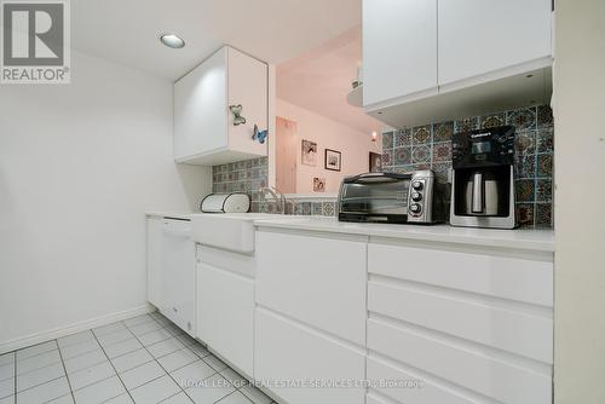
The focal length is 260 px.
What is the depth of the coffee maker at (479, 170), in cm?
92.5
